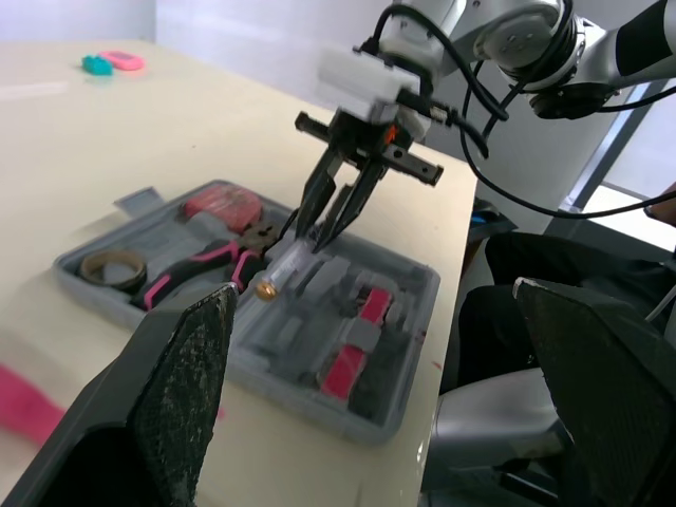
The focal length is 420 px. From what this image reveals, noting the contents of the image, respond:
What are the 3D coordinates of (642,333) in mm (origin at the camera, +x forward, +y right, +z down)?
(68, 50, 13)

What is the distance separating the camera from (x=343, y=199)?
280 mm

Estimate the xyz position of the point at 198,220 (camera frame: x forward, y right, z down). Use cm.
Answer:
(35.5, -12.4, -3.0)

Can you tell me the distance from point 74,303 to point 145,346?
0.766 ft

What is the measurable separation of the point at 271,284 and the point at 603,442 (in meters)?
0.222

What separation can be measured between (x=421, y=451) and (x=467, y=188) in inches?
18.41

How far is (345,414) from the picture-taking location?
0.228 metres

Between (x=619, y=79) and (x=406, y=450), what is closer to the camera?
(x=406, y=450)

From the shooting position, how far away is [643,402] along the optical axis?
6.2cm

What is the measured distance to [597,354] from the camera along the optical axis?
7.2cm

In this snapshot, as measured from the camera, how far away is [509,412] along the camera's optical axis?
1.315ft

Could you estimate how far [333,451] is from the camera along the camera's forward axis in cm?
22.2

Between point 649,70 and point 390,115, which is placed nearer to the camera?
point 390,115

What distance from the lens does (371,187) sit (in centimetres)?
28.2

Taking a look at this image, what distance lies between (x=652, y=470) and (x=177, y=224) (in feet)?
1.136

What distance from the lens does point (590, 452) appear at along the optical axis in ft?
0.248

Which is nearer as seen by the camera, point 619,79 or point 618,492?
point 618,492
